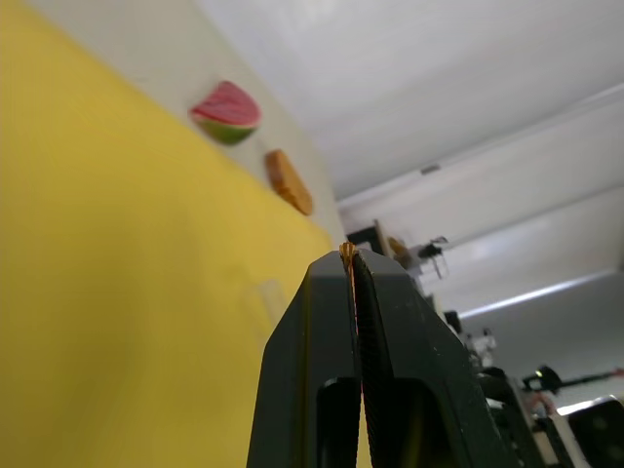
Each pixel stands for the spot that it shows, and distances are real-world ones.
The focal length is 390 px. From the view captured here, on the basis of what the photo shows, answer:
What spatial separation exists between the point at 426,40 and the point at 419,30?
3.6 centimetres

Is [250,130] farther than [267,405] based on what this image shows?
Yes

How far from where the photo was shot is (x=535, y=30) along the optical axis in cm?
91.0

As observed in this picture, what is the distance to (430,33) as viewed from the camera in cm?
85.3

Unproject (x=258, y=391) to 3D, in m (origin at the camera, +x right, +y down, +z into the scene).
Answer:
(-0.009, 0.025, 0.061)

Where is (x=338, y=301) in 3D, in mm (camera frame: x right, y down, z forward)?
(5, 12, 70)

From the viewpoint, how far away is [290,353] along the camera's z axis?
0.06 m

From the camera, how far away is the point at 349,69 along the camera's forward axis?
2.897 feet

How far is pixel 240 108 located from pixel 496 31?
74.5 cm

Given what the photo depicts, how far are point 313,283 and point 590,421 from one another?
0.24 m

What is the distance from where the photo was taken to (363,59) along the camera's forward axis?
86.8 cm

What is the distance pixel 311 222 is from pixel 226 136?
231mm

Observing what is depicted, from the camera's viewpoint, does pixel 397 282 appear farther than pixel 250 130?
No

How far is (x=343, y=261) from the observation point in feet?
0.30

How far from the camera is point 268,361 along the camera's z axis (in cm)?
6.5

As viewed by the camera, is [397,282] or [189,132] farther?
[189,132]

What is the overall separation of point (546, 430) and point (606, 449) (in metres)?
0.03

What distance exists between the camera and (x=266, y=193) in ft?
1.56

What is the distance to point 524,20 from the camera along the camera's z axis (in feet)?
2.88

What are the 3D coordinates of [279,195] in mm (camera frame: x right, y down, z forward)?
(-47, -56, 533)

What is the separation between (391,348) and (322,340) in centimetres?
1.1
